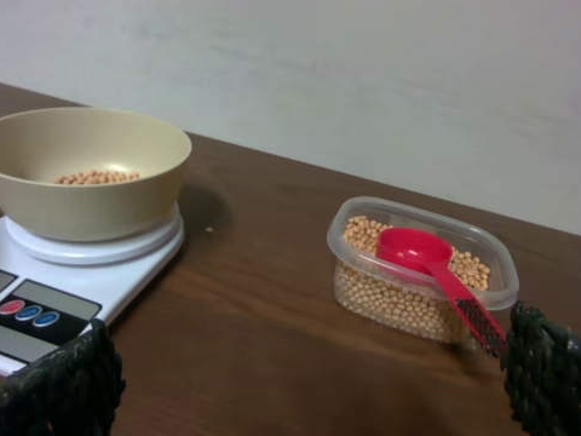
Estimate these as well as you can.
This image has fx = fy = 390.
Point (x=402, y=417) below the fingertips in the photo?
Yes

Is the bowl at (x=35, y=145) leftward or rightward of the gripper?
Left

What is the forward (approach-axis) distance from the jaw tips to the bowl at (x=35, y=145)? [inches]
11.1 inches

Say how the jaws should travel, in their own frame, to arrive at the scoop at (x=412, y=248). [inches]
3.8 inches right, 4.1 inches down and 9.5 inches forward

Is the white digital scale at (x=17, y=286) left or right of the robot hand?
Left

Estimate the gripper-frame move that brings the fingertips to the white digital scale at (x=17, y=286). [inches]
8.3 inches left, 3.8 inches down and 6.5 inches forward

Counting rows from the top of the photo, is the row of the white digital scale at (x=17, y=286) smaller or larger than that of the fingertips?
Smaller

